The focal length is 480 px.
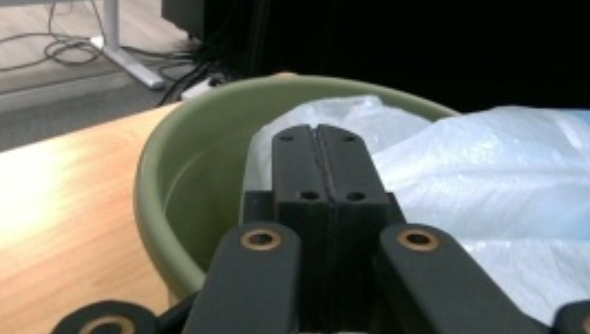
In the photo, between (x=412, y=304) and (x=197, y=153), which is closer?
(x=412, y=304)

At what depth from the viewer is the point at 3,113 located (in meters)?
1.615

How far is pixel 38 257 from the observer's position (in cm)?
39.0

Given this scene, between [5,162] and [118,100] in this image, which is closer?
[5,162]

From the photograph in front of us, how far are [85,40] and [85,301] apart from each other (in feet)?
6.715

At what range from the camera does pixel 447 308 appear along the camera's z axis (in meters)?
0.061

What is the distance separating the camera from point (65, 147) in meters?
0.519

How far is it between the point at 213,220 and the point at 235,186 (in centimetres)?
2.4

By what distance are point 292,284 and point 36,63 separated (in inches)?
86.28

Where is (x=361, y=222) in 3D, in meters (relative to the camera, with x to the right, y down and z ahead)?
(0.012, 0.010, 0.087)

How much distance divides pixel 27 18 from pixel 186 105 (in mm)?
2446

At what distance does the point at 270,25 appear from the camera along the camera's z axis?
1.708 m

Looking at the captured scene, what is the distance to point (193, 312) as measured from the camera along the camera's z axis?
0.197 ft

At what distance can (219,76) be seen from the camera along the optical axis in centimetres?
207.2

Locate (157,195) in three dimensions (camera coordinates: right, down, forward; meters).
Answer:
(-0.054, 0.011, 0.186)

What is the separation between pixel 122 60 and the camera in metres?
2.048

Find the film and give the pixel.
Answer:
[524, 182]

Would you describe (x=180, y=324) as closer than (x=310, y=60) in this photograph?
Yes
